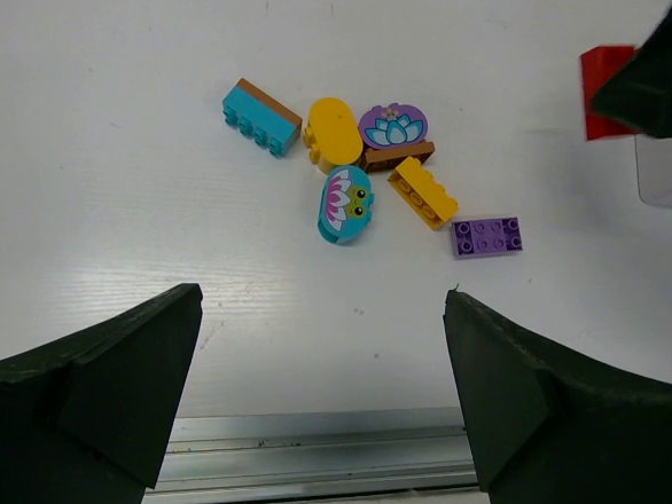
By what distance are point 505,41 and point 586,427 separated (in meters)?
0.48

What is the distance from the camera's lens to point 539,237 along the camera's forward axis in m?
0.43

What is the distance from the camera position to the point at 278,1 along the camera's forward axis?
0.43 metres

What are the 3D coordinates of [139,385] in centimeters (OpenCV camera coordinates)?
(-4.7, 3.2, 10.6)

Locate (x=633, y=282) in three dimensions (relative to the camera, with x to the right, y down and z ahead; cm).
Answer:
(29.0, 3.0, 43.3)

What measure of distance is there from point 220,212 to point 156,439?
0.29 metres

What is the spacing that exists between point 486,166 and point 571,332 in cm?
17.4

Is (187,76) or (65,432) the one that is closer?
(65,432)

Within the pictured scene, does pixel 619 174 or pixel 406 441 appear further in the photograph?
pixel 619 174

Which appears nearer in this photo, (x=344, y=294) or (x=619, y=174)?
(x=344, y=294)

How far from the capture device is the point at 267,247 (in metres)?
0.39

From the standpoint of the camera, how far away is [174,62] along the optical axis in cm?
40.5

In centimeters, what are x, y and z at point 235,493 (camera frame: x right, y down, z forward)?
(-7.9, 19.0, 35.4)

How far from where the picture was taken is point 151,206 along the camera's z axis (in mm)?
380

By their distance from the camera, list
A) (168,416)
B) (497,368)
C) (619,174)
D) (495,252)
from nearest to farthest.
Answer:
(497,368) < (168,416) < (495,252) < (619,174)

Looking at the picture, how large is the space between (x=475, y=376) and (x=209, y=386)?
0.29 meters

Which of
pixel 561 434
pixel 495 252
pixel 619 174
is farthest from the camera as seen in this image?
pixel 619 174

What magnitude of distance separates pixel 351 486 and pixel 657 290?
34.6 cm

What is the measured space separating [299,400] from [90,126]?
29.3 centimetres

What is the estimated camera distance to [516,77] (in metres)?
0.45

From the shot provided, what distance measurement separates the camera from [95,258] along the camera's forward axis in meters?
0.37

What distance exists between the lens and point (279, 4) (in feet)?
1.41

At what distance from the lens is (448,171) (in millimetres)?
425
